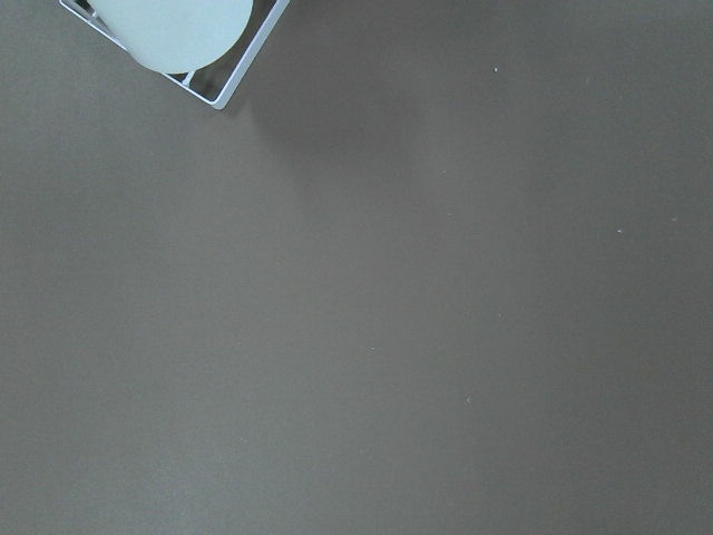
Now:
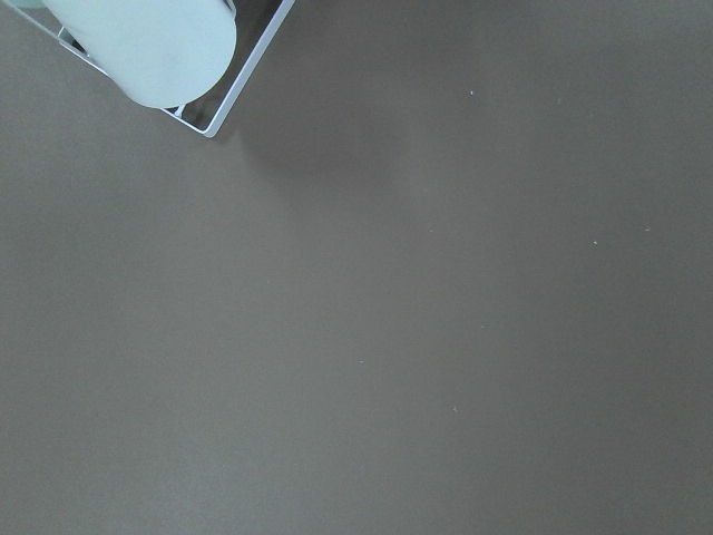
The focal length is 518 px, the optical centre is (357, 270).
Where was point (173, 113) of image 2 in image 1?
[181, 81]
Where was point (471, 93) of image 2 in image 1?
[496, 69]
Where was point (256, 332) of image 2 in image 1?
[264, 315]
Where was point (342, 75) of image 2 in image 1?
[360, 46]
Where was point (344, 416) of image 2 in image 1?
[353, 404]
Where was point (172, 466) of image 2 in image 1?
[173, 451]
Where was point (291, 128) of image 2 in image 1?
[305, 102]
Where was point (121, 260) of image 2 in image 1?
[124, 236]
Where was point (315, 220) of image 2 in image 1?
[328, 199]
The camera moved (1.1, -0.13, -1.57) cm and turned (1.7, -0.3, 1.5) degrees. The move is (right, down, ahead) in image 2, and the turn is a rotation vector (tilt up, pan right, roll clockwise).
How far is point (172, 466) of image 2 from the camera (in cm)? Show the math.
Same point in image 1: (173, 451)
Lens distortion: small
Corrected for the turn = (173, 451) rotated by (-1.7, 0.3, -1.5) degrees = (179, 473)
Shift in x = 179 − 172 = 7 px, too small to triangulate
Depth by eye ≈ 37.8 cm
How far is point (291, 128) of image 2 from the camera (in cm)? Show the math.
Same point in image 1: (305, 102)
Lens distortion: small
Corrected for the turn = (305, 102) rotated by (-1.7, 0.3, -1.5) degrees = (304, 120)
Shift in x = 304 − 291 = 13 px
Pixels from centre = 304 − 357 = -53 px
Depth = (focal length × move right − pixels from centre × move ahead) ÷ shift = (518 × 1.1 − (-53) × (-1.57)) ÷ 13 = (569.8 − 83.21) ÷ 13 = 486.59 ÷ 13 = 37.4 cm
